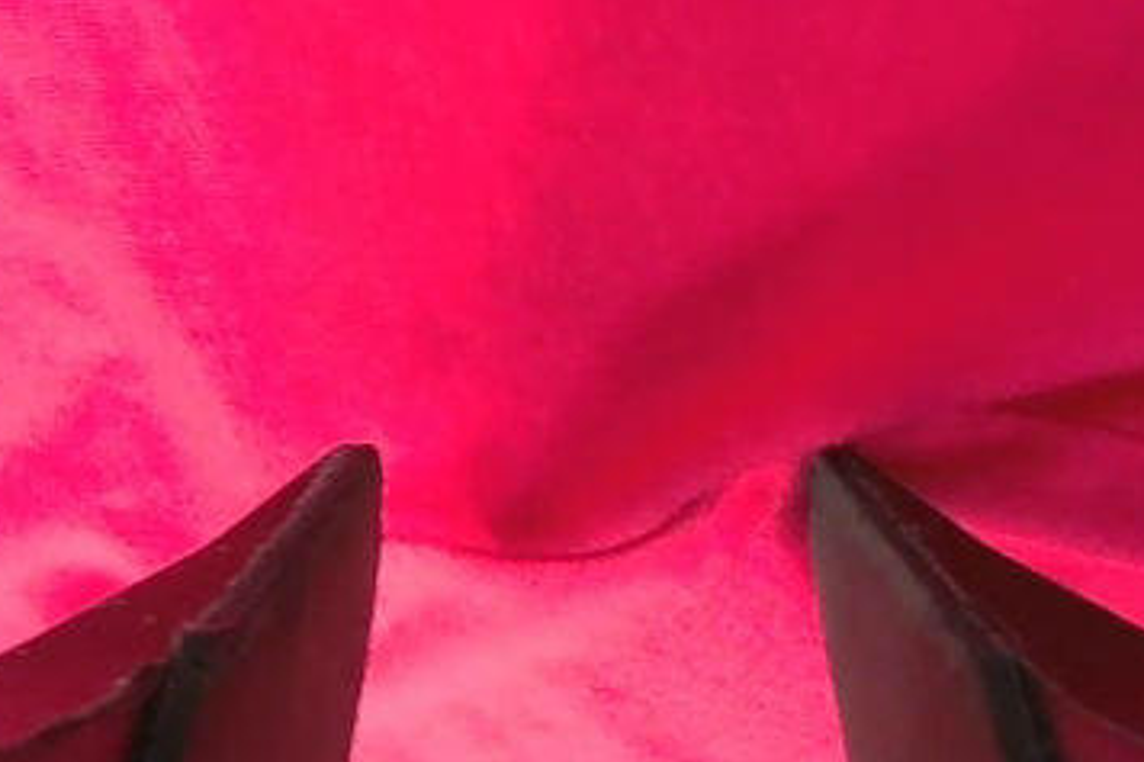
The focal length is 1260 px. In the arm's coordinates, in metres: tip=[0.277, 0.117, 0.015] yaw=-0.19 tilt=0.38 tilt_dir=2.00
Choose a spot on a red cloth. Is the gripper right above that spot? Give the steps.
Red cloth: at (589, 20)
Going straight down, the gripper lands at: (594, 474)
Error right in the picture ≈ 0.001 m
Error up in the picture ≈ 0.055 m
Picture right, in the arm's axes = (cos(yaw), sin(yaw)) = (cos(-0.19), sin(-0.19)) = (0.982, -0.189)
Picture up, in the arm's axes = (-sin(yaw), cos(yaw)) = (0.189, 0.982)
Move = error right × picture right + error up × picture up = 0.001 × (0.982, -0.189) + 0.055 × (0.189, 0.982) = (0.011, 0.054) m
Goal = tip + move = (0.277, 0.117) + (0.011, 0.054) = (0.288, 0.171) m
Length of the move = √(0.011² + 0.054²) = 0.055 m
Lined up (within 0.02 m)? 0.055 ≥ 0.02, so no
